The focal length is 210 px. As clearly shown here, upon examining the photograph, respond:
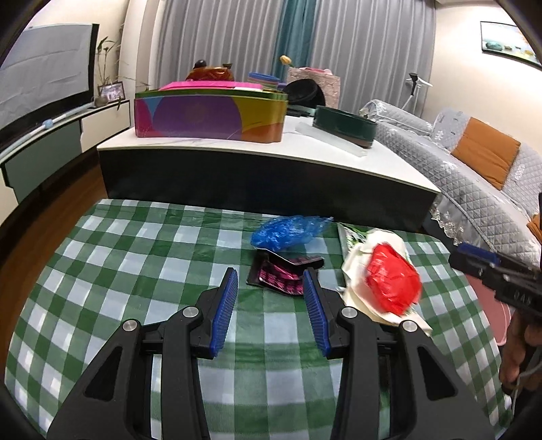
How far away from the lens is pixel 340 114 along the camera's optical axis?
346 millimetres

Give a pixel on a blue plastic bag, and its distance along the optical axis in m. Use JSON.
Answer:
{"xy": [288, 232], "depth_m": 0.227}

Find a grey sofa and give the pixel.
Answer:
[474,176]

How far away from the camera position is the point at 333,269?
0.819ft

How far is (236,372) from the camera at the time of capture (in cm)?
13.9

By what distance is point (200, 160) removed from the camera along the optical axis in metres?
0.259

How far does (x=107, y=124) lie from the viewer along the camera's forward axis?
1.001 m

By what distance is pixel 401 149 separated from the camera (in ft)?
3.485

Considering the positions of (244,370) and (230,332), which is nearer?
(244,370)

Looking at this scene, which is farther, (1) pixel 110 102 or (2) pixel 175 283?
(1) pixel 110 102

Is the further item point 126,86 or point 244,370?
point 126,86

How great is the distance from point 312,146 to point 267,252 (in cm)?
18.8

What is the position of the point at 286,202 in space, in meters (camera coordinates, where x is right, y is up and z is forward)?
(0.022, 0.026, 0.298)

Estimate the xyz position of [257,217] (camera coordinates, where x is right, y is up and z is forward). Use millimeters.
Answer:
(-19, 5, 303)

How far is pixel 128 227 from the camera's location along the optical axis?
25.0 cm

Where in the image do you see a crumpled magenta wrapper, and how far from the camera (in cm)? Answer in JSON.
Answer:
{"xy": [283, 276], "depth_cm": 21.4}

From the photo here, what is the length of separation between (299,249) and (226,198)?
125 millimetres

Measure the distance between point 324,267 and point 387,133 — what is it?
139.5cm

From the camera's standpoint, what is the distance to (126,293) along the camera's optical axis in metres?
0.173

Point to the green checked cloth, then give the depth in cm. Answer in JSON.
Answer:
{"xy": [142, 257], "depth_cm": 21.5}

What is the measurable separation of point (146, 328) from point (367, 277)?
0.624ft
